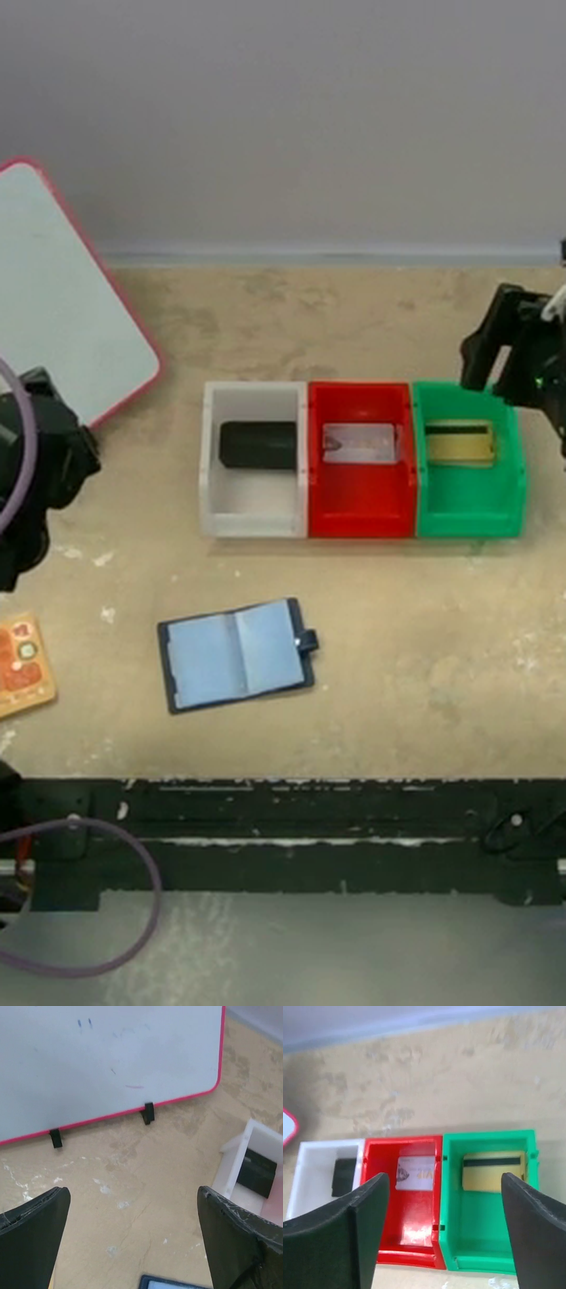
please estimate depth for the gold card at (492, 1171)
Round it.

0.38 meters

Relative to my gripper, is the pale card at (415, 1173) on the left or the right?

left

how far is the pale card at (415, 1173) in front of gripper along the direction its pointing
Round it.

0.16 meters

